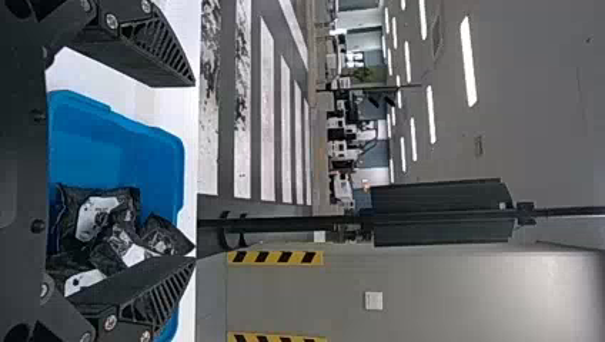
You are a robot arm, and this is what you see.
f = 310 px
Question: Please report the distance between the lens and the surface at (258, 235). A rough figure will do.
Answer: 11 ft

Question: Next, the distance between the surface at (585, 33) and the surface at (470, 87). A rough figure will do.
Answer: 7 ft

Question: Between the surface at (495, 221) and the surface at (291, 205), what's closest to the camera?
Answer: the surface at (495, 221)

